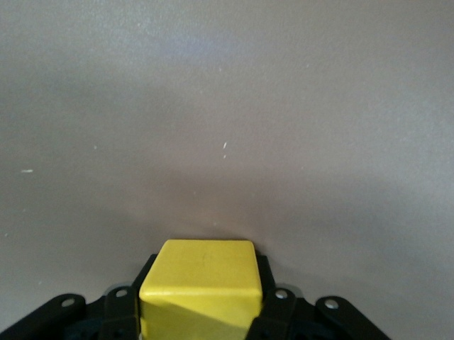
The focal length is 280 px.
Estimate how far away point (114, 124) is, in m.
0.14
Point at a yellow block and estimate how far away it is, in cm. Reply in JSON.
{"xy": [201, 292], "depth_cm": 10.9}
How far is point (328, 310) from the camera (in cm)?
10.3
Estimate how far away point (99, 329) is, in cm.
8.8
